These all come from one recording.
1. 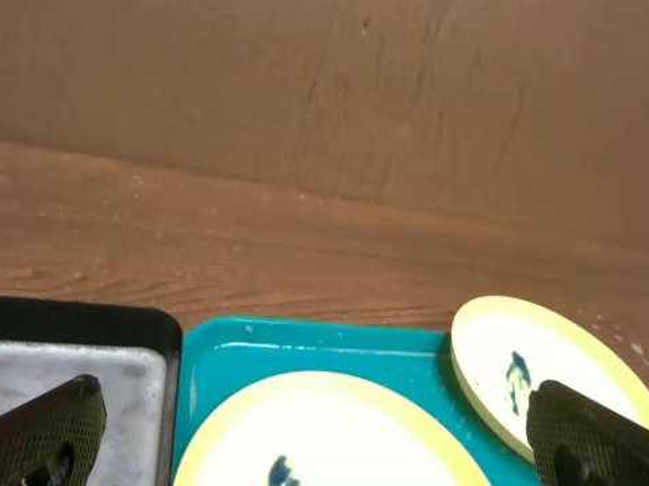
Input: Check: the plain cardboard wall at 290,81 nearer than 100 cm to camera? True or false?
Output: True.
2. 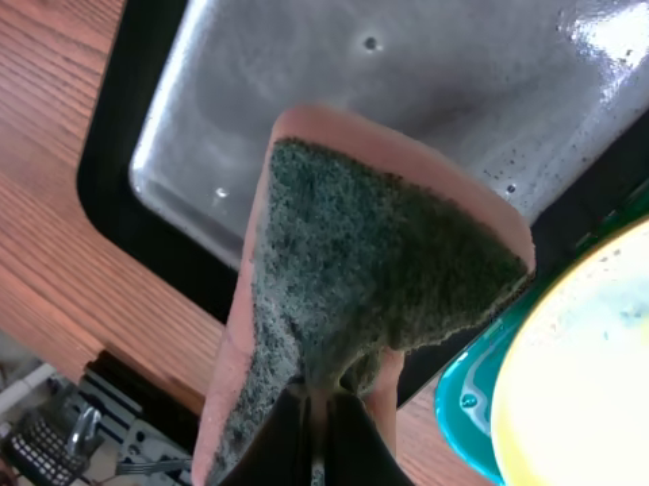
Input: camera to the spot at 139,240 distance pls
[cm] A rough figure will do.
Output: Approximately 23 cm.
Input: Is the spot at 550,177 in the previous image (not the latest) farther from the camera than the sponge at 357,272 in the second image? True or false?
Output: True.
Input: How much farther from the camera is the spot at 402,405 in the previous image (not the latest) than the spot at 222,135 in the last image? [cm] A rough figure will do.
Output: 9 cm.
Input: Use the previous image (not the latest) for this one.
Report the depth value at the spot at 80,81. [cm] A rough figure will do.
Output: Approximately 51 cm.
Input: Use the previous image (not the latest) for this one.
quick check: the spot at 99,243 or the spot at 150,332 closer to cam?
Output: The spot at 150,332.
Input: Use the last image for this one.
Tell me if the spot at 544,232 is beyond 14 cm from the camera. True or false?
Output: True.
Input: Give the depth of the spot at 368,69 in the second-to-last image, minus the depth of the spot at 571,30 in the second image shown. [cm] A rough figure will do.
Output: 42 cm.
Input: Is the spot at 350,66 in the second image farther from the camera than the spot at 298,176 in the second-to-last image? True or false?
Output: False.
